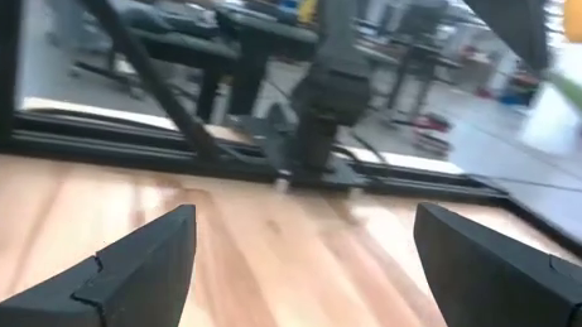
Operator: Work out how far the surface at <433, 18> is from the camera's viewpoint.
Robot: Depth: 433.4 cm.
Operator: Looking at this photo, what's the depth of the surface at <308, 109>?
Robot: Depth: 49.9 cm.
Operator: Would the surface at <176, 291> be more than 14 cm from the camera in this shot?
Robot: No
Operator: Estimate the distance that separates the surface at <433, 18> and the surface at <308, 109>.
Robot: 436.0 cm or so.
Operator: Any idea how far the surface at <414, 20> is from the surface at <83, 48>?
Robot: Straight line: 321.1 cm.
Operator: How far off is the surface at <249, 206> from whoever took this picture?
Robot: About 44.5 cm.
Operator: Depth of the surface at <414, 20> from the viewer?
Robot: Around 428.6 cm.
